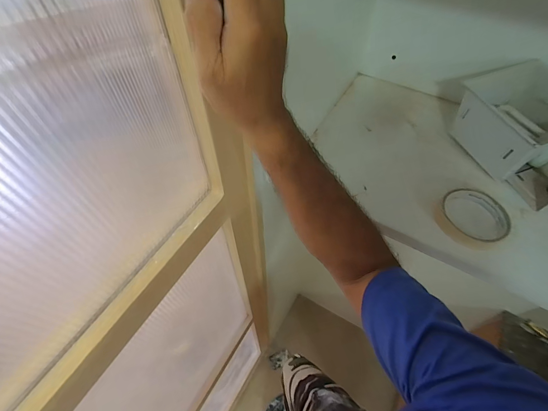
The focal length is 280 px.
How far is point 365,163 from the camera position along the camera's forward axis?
0.47 metres

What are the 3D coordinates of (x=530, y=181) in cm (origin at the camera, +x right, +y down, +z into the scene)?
(38.5, -3.6, 42.6)

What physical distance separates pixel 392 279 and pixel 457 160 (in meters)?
0.27

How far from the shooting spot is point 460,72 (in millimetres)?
503

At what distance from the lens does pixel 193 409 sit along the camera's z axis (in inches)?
30.97

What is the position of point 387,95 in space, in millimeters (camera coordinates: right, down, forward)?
(212, -207, 533)

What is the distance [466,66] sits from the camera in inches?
19.23

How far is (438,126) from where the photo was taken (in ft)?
1.61

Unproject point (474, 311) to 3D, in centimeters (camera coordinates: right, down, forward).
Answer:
(69.9, 36.9, 99.2)

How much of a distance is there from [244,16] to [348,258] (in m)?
0.24

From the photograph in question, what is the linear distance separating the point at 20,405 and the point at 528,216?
610 millimetres

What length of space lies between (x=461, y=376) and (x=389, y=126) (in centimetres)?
38.9

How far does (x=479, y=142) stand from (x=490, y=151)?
2.2cm

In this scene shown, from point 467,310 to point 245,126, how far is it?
113.7 centimetres

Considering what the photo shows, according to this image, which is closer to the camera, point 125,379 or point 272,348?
point 125,379

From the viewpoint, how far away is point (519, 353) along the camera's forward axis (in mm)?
924

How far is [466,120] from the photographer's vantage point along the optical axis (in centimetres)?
43.3

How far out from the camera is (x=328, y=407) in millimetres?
613

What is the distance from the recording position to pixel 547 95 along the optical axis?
42.8 centimetres

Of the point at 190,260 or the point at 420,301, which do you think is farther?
the point at 190,260

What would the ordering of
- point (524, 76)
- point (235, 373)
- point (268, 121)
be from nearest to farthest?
1. point (268, 121)
2. point (524, 76)
3. point (235, 373)

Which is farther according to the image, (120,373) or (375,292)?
(120,373)

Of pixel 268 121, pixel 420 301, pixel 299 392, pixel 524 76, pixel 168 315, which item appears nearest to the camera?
pixel 268 121
